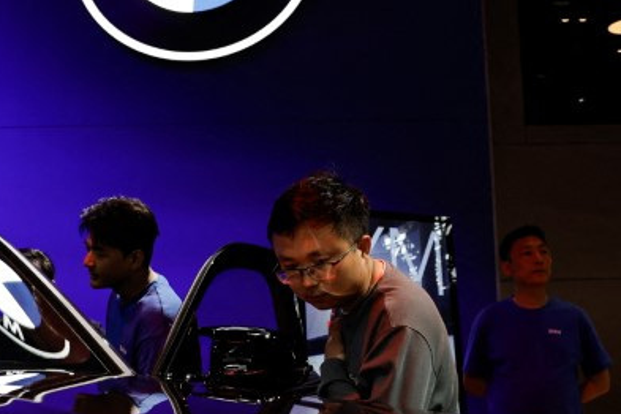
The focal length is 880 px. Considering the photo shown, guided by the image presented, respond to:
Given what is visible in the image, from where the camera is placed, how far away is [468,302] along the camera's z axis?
490 cm

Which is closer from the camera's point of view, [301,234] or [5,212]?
[301,234]

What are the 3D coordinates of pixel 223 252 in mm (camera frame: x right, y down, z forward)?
(-219, 115, 2251)

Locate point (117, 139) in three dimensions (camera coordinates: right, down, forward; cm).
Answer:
(-109, -38, 506)

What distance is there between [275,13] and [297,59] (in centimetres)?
31

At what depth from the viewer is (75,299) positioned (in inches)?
191

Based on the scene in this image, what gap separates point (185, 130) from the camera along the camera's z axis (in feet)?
16.6

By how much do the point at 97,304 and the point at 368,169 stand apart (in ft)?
5.49

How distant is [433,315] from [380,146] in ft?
10.4

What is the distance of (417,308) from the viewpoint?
1880 mm

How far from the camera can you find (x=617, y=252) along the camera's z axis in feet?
18.9

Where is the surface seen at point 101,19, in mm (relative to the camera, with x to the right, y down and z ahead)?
(-1203, -1085, 5194)

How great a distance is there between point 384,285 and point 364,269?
0.06 meters

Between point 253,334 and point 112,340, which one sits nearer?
point 253,334

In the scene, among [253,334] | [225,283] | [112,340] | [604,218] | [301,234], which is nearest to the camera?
[253,334]

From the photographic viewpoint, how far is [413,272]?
4487mm

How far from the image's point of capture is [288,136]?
505cm

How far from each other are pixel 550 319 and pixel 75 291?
2.56 m

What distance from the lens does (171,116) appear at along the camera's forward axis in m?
5.09

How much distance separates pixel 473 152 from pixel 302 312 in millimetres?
1583

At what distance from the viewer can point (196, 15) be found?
522cm

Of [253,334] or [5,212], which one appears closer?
[253,334]

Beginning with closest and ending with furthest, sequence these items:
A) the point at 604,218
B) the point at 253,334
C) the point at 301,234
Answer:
the point at 253,334 → the point at 301,234 → the point at 604,218
